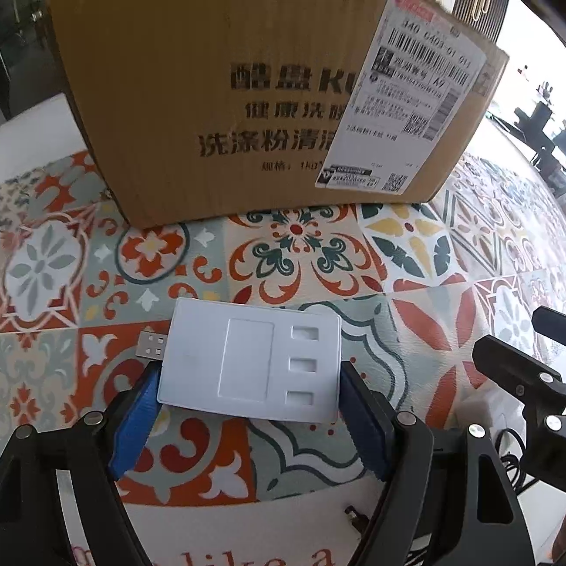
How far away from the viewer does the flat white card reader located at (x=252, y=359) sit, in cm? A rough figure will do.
~11 centimetres

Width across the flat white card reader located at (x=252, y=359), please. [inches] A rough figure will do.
~2 inches

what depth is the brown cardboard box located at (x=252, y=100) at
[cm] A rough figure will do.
~9 centimetres

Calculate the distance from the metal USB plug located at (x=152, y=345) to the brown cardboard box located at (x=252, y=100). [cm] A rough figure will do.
~13 centimetres

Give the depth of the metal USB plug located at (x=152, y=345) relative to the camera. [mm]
~133 millimetres

